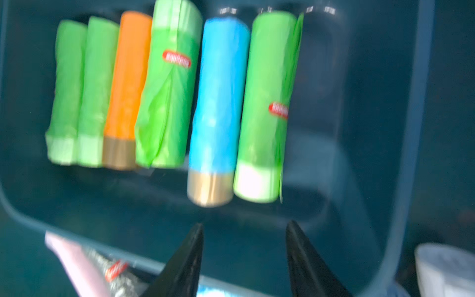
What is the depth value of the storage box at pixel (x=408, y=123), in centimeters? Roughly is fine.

~9 cm

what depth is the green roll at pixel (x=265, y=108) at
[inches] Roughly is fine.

~5 in

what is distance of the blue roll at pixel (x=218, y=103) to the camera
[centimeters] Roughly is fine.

~14 cm

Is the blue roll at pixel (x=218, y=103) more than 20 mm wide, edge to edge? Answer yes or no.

yes

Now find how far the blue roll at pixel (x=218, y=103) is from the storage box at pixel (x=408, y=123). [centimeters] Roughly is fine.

~12 cm

